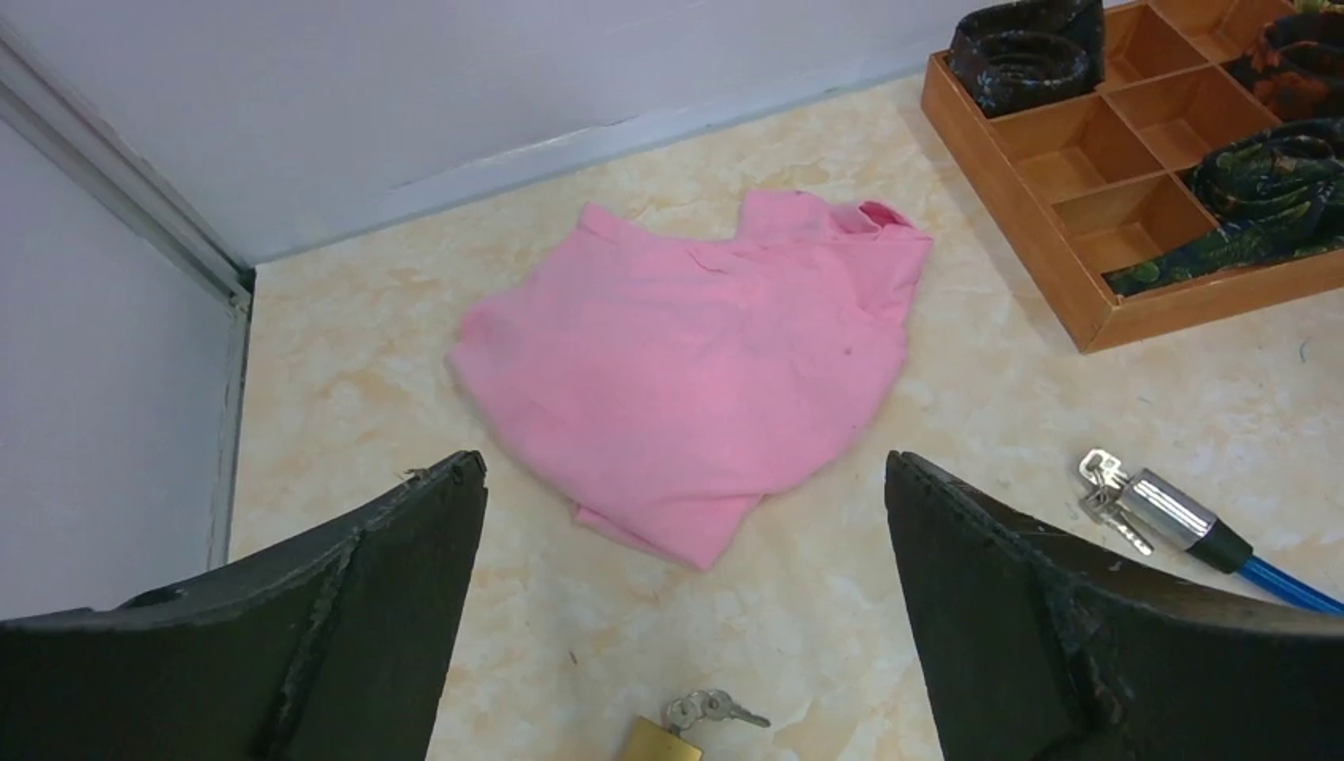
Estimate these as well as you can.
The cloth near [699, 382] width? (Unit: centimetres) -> 27 cm
